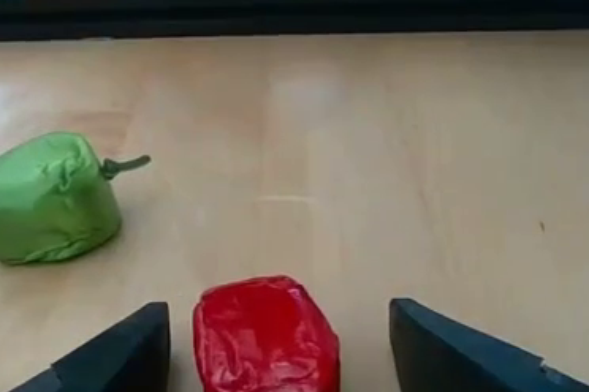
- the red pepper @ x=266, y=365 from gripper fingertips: 0.024 meters.
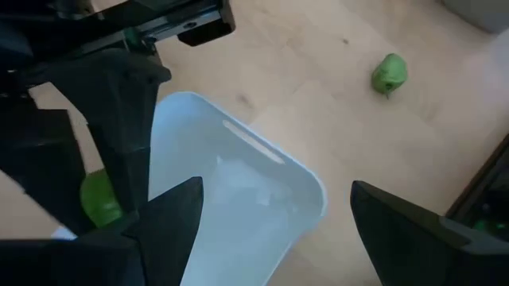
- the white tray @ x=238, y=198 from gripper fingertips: 0.148 meters.
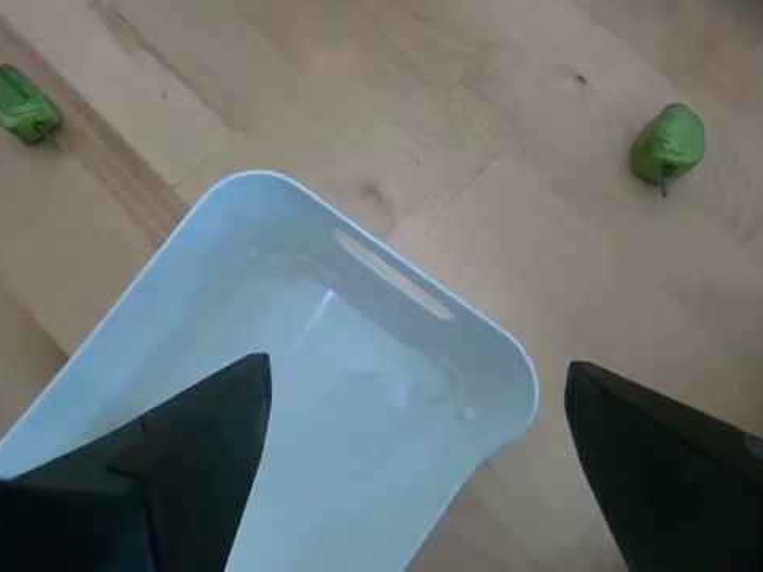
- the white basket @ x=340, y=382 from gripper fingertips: 0.148 meters.
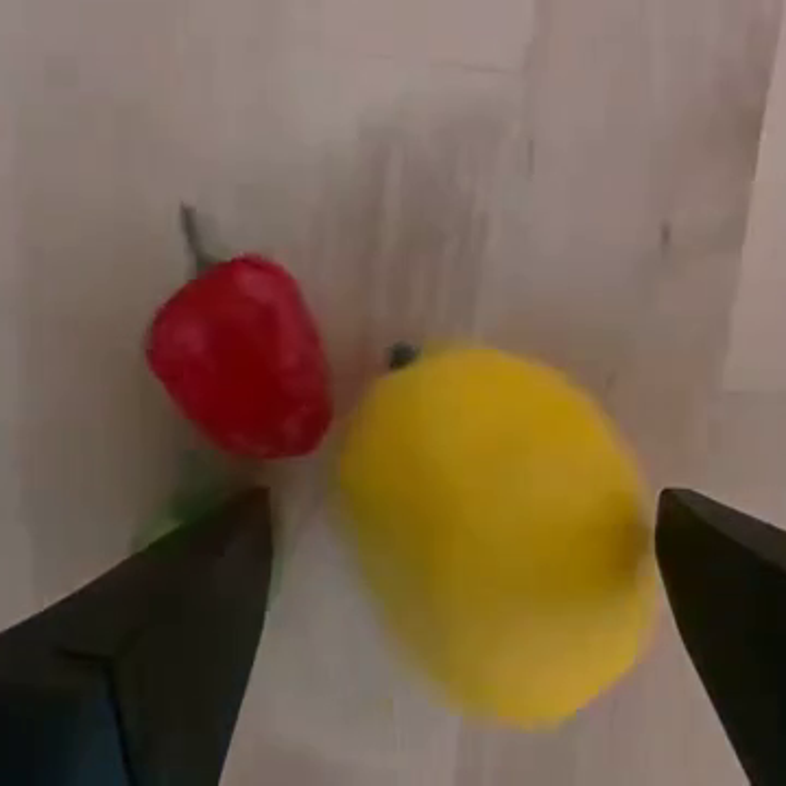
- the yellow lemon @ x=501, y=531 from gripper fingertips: 0.006 meters.
